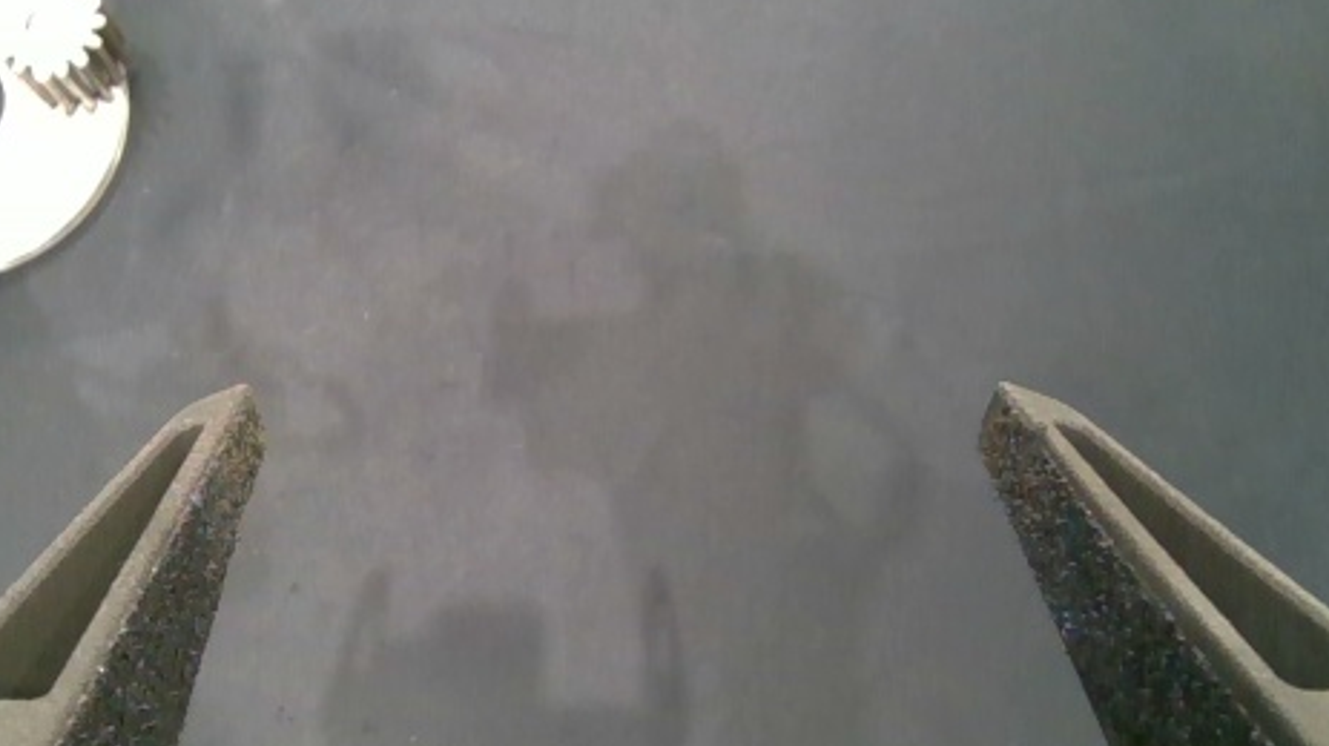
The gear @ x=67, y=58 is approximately 3.8cm in width.
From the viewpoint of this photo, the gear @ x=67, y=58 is 34.0cm away.
